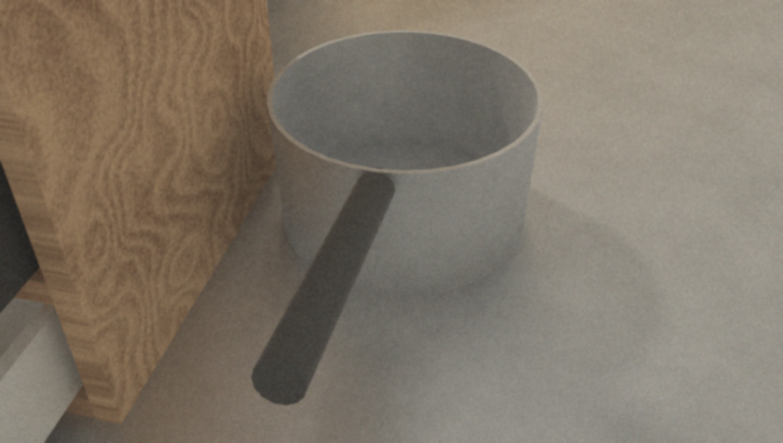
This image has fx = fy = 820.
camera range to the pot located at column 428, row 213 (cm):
46
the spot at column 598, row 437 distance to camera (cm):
43
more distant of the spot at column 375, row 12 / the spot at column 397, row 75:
spot at column 375, row 12
